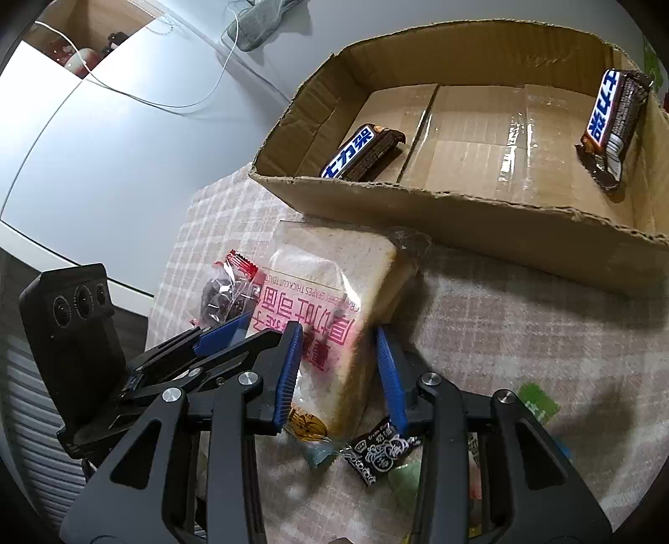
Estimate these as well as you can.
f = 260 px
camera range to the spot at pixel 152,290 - 0.399 m
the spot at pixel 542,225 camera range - 0.063 m
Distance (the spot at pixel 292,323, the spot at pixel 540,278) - 0.126 m
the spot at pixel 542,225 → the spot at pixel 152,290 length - 0.536 m
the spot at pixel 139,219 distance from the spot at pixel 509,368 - 0.549 m
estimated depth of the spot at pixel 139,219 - 0.377 m
